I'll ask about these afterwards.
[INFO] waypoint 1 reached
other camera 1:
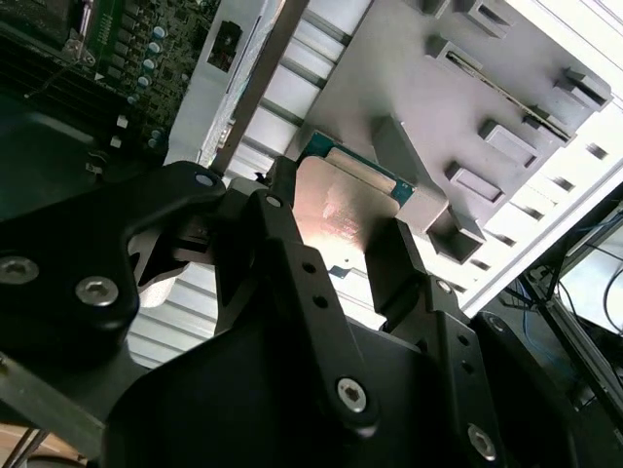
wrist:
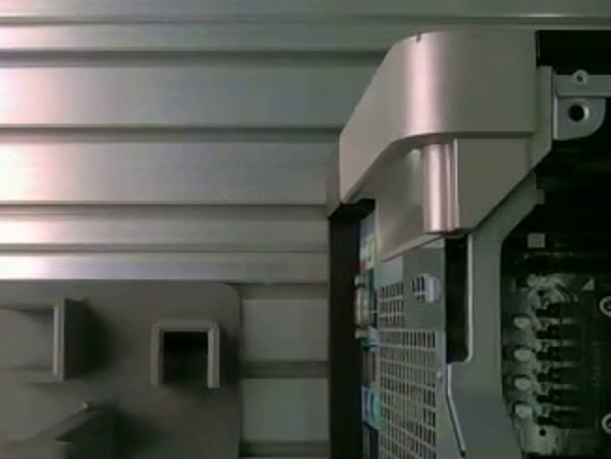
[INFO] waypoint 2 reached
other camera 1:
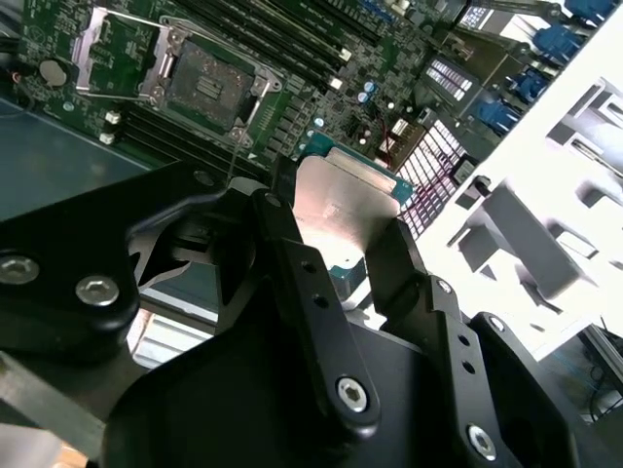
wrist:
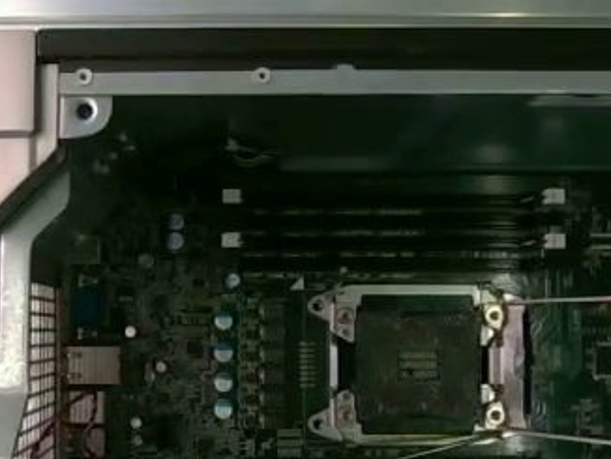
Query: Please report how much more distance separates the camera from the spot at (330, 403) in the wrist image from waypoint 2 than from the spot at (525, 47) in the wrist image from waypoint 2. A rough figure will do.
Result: I'd say 13cm.
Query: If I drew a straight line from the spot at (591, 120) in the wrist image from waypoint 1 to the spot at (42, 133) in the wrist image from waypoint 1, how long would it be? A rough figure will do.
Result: Roughly 26cm in a straight line.
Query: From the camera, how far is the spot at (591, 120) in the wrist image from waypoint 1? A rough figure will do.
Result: About 22cm from the camera.
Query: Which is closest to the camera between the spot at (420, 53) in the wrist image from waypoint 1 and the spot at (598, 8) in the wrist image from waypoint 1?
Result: The spot at (420, 53) in the wrist image from waypoint 1 is the nearer one.
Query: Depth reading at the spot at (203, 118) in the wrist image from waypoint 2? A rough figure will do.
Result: 25cm from the camera.
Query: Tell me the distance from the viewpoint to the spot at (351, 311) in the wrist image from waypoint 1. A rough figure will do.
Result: Approximately 36cm.
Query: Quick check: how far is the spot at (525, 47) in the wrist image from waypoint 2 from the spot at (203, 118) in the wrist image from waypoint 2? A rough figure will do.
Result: Around 10cm.
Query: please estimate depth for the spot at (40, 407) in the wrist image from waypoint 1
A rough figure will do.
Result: 35cm from the camera.
